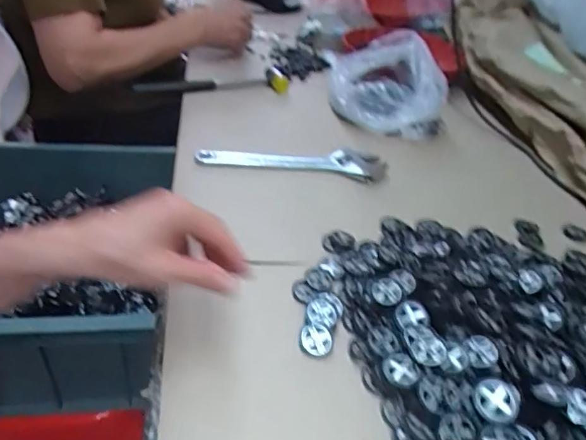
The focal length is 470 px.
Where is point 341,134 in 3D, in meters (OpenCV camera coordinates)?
(0.073, -0.128, 0.706)

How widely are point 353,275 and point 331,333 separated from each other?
67 mm

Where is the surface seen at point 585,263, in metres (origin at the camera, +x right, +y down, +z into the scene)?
(0.312, 0.047, 0.510)

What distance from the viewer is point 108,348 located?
0.483 meters

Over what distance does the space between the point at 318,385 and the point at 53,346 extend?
0.944 ft

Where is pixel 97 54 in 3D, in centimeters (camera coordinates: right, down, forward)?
(-28.4, -24.1, 67.1)

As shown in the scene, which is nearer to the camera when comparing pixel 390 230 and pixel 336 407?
pixel 336 407

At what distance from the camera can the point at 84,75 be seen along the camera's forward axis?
675 millimetres

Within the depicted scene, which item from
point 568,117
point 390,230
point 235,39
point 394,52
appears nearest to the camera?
point 390,230

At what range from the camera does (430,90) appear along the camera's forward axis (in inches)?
27.02

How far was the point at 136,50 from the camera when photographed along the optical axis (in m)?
0.733

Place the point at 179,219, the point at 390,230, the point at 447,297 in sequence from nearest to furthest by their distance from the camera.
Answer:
the point at 179,219, the point at 447,297, the point at 390,230

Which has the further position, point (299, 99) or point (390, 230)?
point (299, 99)

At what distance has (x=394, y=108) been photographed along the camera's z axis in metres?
0.685

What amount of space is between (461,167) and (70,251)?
0.584 m

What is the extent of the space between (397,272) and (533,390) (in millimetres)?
140

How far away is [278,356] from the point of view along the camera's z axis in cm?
38.0

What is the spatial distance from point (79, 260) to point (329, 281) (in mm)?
225

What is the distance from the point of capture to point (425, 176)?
701 mm

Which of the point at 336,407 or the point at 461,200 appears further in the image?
the point at 461,200

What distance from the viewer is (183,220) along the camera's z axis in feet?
1.059

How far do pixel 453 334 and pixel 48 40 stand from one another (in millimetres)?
636

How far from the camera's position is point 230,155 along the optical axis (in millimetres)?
589
